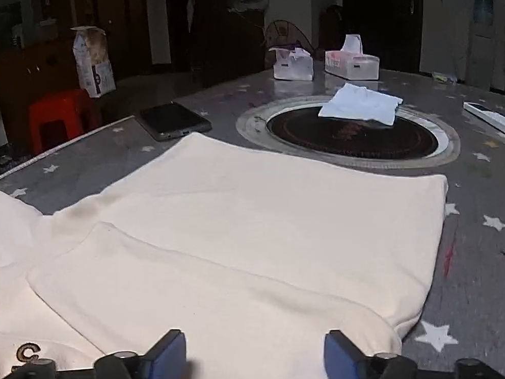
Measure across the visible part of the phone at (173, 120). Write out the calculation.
Actual size ≈ 8.6 cm
Edges: (142, 127), (201, 114)
Apparent size = sqrt((201 - 142)^2 + (127 - 114)^2) = 60 px
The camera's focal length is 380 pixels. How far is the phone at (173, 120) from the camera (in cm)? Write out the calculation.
Distance = focal length * actual size / apparent size = 380 * 8.6 / 60 = 54.5 cm
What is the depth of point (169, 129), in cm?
47.9
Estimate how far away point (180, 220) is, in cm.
28.9
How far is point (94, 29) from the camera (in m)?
1.882
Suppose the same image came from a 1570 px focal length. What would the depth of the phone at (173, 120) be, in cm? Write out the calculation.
Distance = focal length * actual size / apparent size = 1570 * 8.6 / 60 = 225.0 cm
